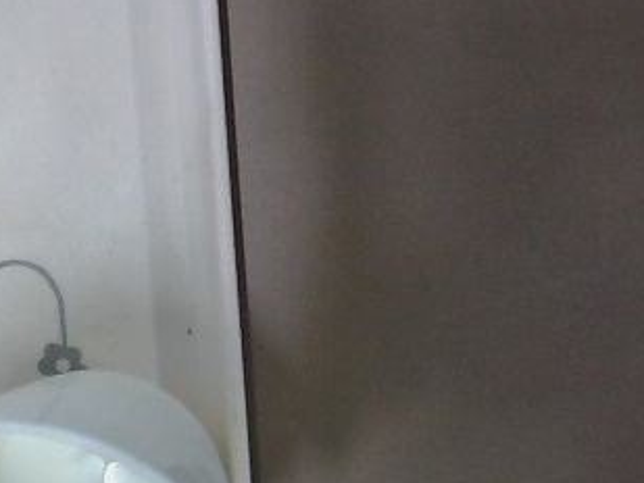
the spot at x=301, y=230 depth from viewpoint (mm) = 214
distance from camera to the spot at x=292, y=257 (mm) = 215
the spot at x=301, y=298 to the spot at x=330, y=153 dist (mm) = 33
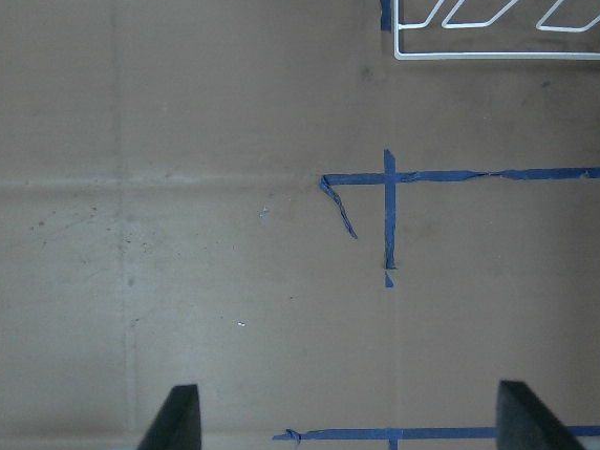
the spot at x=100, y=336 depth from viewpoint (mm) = 469
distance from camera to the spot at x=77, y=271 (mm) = 467
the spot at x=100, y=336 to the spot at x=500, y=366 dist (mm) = 378
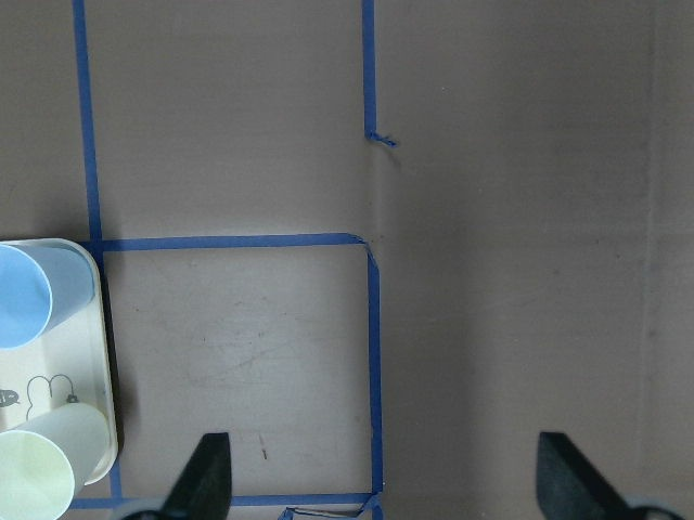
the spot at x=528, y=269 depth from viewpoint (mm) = 438
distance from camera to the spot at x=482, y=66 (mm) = 420
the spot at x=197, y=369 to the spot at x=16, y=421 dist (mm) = 175
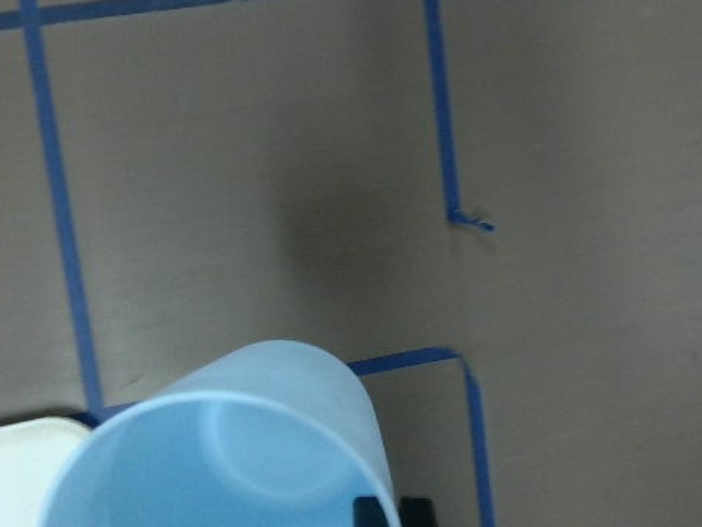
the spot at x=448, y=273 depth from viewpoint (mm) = 458
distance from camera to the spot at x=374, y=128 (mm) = 446
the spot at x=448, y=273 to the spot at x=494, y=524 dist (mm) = 176
